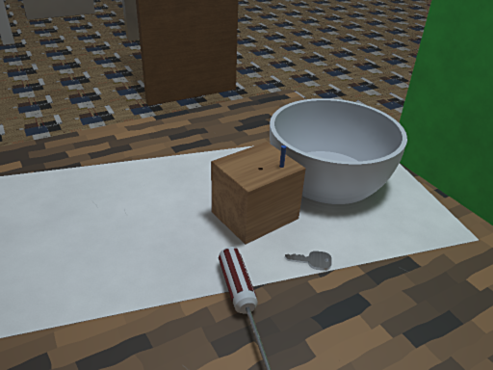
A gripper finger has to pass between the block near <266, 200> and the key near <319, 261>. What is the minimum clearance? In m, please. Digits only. 0.033
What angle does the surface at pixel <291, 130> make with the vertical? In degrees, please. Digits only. 15
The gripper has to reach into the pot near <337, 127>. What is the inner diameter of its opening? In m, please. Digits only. 0.137
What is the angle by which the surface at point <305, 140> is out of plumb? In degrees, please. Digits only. 27
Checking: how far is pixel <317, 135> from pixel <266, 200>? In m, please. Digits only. 0.183
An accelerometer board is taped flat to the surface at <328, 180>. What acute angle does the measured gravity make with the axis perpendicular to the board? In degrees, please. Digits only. 80
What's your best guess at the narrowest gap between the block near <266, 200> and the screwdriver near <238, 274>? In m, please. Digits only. 0.021
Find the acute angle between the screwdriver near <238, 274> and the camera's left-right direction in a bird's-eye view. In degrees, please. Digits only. 74
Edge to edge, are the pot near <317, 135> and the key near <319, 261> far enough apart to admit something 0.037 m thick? Yes
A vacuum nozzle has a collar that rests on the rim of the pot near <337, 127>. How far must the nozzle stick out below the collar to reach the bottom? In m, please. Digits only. 0.062
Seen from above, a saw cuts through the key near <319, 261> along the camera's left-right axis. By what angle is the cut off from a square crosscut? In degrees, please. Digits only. 84
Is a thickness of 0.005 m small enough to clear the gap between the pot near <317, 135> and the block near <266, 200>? Yes
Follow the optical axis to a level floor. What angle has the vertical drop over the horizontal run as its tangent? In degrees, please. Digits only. 36
